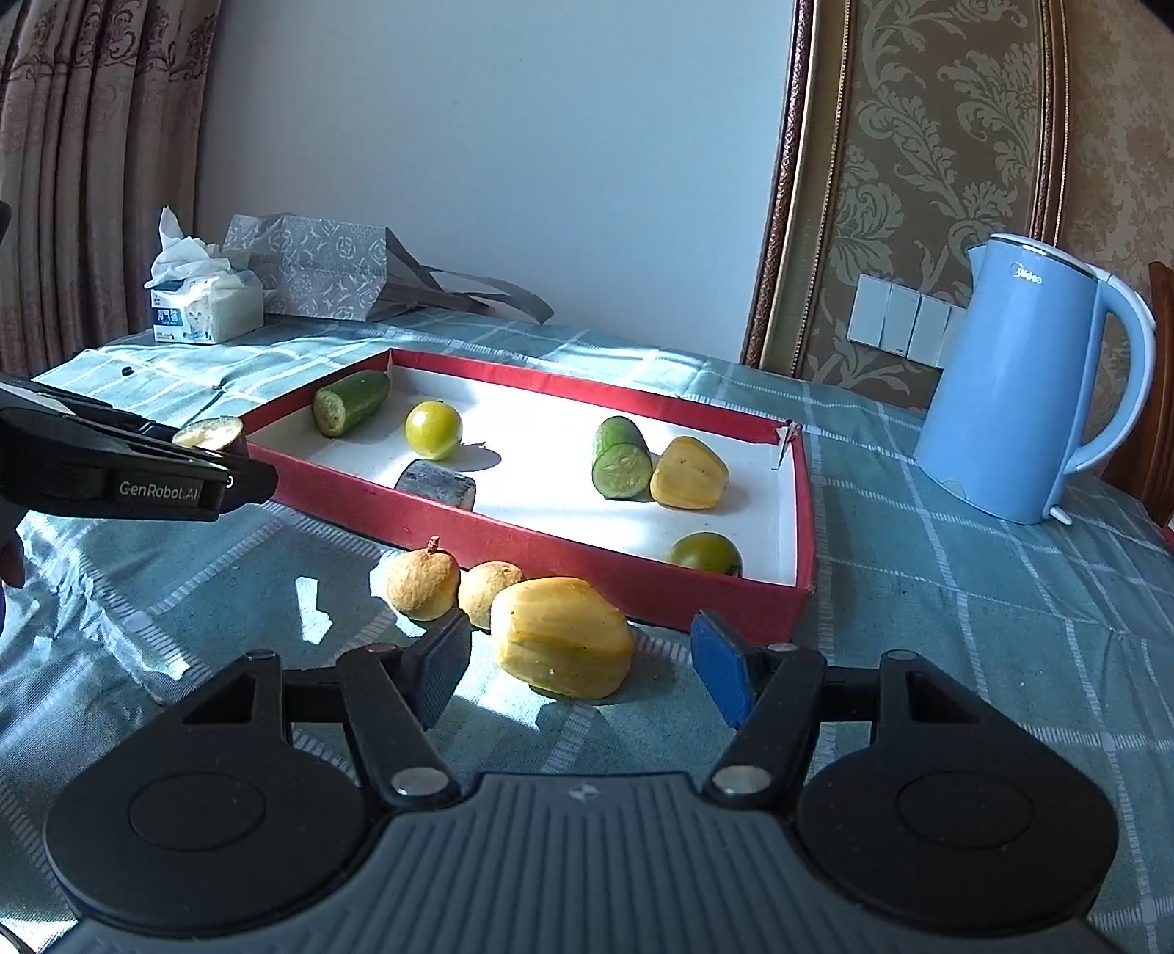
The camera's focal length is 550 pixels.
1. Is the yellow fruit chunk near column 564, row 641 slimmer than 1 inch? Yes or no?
no
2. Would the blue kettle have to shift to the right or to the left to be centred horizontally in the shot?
left
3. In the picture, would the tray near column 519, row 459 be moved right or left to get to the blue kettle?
right
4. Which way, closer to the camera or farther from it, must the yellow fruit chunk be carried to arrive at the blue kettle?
farther
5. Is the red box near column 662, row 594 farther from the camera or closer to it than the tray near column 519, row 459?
closer
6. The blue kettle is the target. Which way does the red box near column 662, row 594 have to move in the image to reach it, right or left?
right
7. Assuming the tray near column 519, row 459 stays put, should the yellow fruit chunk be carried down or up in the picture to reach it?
up
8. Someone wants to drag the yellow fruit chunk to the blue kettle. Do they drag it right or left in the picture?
right
